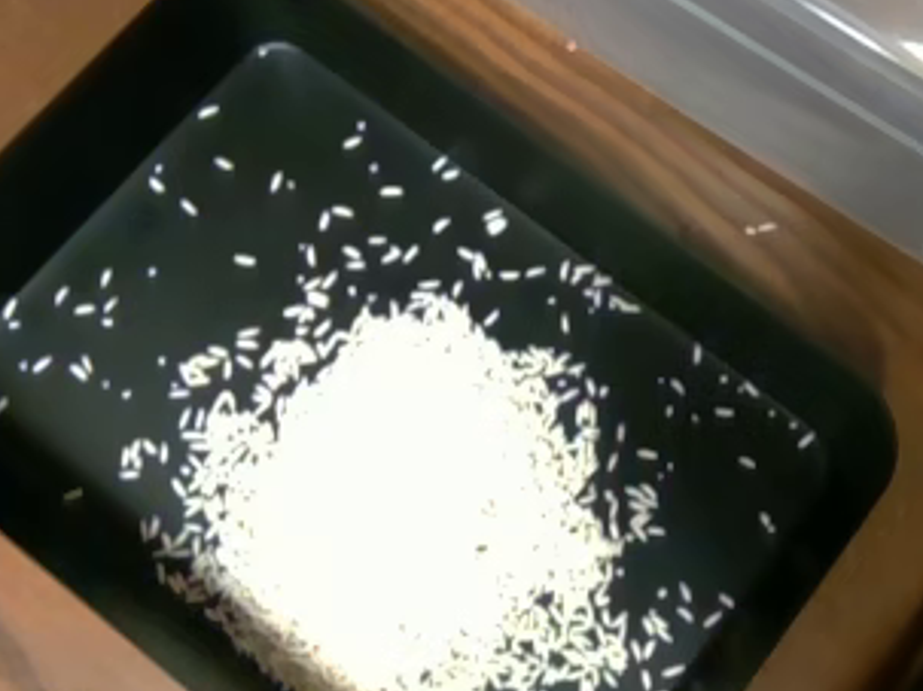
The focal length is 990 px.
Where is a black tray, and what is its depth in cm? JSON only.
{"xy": [248, 41], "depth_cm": 34.2}
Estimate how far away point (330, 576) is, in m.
0.31
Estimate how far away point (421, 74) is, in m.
0.32
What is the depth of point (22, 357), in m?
0.32
